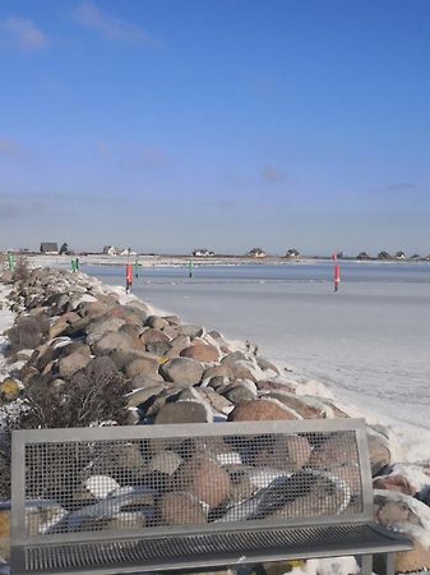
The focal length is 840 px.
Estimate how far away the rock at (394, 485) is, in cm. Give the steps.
Edge pixels: (372, 480), (415, 488)
Physical span ≈ 26.1 cm
Span in pixels = √((415 - 372)² + (488 - 480)²) = 44 px
Distance = focal length × physical span / span in pixels = 840 × 26.1 / 44 = 498.3 cm
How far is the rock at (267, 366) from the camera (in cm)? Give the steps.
Edge pixels: (255, 358), (279, 375)
Physical span ≈ 34.4 cm
Span in pixels = √((279 - 255)² + (375 - 358)²) = 29 px
Distance = focal length × physical span / span in pixels = 840 × 34.4 / 29 = 996.4 cm
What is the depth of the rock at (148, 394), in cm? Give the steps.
Edge pixels: (127, 405), (164, 384)
Physical span ≈ 34.3 cm
Span in pixels = √((164 - 127)² + (405 - 384)²) = 43 px
Distance = focal length × physical span / span in pixels = 840 × 34.3 / 43 = 670.0 cm
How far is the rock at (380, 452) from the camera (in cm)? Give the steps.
Edge pixels: (369, 427), (375, 475)
Physical span ≈ 33.6 cm
Span in pixels = √((375 - 369)² + (475 - 427)²) = 48 px
Distance = focal length × physical span / span in pixels = 840 × 33.6 / 48 = 588.0 cm
